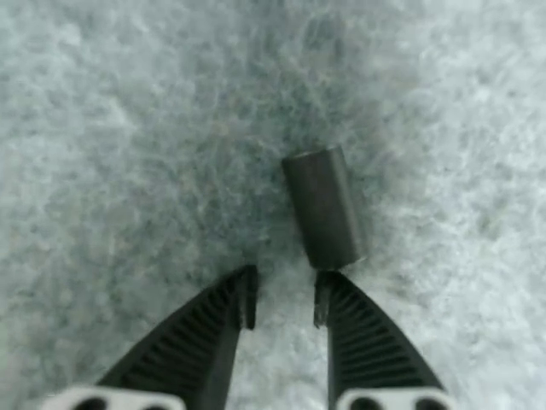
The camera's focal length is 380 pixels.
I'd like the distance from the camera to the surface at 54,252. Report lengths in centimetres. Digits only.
10.5
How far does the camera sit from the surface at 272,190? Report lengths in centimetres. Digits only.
11.2
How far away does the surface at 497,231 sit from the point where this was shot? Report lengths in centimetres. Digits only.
12.4
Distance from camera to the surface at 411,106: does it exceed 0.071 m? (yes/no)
yes
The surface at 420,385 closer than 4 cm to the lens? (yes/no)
no
